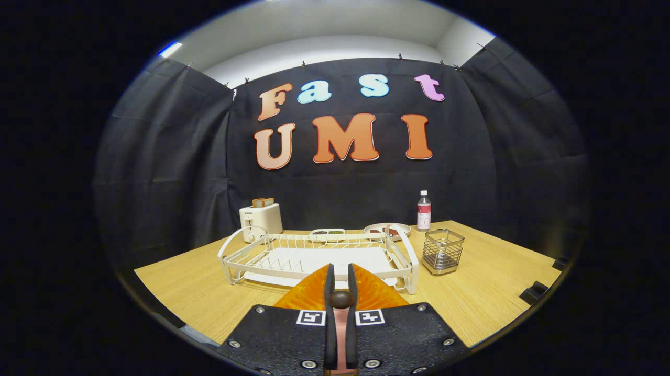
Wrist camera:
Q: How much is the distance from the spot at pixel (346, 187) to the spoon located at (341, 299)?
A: 81.0 centimetres.
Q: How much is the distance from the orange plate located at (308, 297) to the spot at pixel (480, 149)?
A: 115.3 centimetres.
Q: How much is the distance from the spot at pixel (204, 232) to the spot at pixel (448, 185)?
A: 141.9 centimetres.
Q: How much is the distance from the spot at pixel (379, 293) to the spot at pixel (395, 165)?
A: 83.5 centimetres.
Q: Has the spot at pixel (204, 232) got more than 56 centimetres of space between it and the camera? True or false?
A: True.
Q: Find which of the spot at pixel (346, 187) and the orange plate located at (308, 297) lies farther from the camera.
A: The spot at pixel (346, 187).
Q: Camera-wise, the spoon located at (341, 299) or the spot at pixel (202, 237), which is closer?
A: The spoon located at (341, 299).
